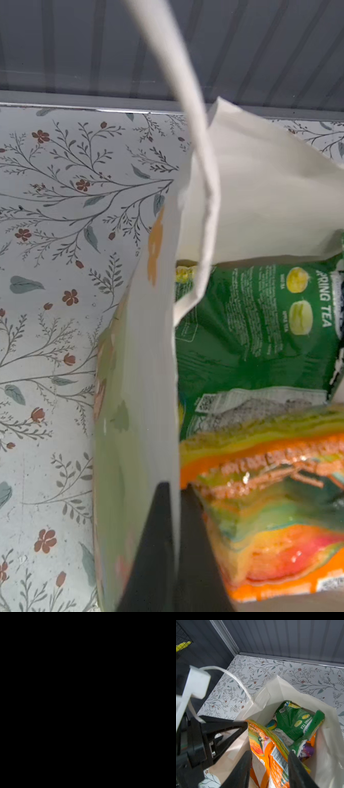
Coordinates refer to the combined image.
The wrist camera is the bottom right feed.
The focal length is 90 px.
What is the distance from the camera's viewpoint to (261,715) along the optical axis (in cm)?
23.0

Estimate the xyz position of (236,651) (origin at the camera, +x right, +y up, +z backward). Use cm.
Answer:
(-18.1, 38.5, -75.2)

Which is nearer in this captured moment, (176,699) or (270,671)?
(176,699)

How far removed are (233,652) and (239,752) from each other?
2.397ft

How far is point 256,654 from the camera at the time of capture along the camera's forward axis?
658mm

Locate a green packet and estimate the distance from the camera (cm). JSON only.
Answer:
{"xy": [293, 724], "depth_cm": 21.1}

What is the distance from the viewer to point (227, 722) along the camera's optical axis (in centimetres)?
16.9

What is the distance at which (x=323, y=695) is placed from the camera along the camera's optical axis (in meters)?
0.383

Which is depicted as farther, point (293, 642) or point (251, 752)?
point (293, 642)

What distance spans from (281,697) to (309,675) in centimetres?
29.5

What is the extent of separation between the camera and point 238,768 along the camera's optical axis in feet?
0.240

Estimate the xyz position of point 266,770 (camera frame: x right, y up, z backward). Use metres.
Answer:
(0.012, -0.106, -0.162)

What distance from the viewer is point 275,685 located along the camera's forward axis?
20.6 centimetres

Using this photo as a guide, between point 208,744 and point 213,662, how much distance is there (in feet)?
2.164

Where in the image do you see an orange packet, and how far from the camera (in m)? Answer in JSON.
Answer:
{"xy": [263, 736], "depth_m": 0.163}

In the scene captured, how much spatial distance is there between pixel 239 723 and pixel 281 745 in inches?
3.29

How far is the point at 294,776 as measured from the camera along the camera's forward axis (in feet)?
0.230

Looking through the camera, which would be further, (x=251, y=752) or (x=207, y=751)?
(x=251, y=752)

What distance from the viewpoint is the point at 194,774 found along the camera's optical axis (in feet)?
0.391
